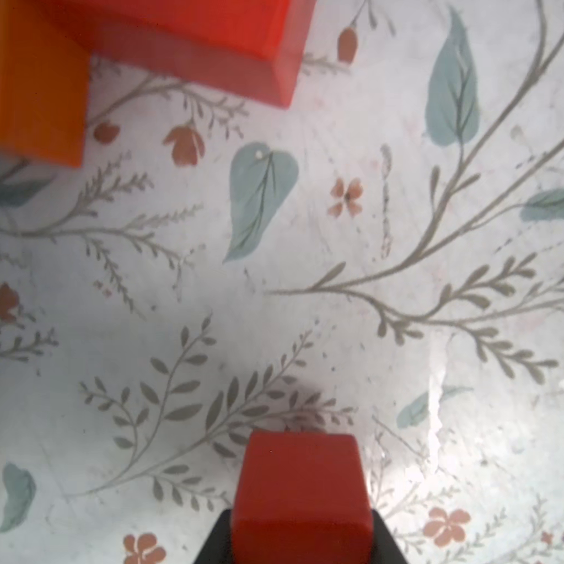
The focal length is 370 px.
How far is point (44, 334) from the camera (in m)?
0.12
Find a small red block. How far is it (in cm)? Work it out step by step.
Pixel: (302, 526)
Edges: (231, 540), (372, 540)
Size in pixels = 372 − 231 = 141 px
Real size ≈ 2.8 cm
Distance from the camera = focal length × real size ÷ size in pixels = 370 × 2.8 ÷ 141 = 7.3 cm
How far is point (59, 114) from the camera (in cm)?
9.9
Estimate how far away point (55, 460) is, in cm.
12.8
